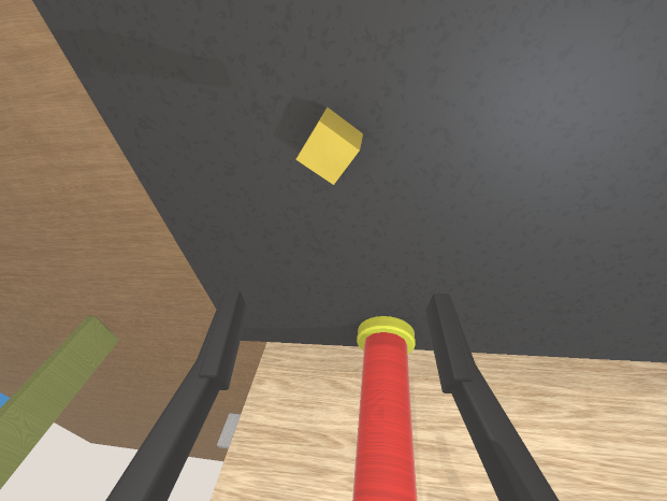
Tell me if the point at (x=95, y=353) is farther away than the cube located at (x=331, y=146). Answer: yes
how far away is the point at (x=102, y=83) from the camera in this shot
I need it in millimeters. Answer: 287 millimeters, roughly.
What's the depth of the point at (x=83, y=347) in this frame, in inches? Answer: It's 77.1 inches away.
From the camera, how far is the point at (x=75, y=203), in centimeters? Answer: It's 139.1 centimeters away.
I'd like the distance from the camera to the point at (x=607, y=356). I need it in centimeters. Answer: The camera is 43.4 centimeters from the point at (x=607, y=356).
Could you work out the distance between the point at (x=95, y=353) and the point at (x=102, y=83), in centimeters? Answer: It comes to 239.4 centimeters.
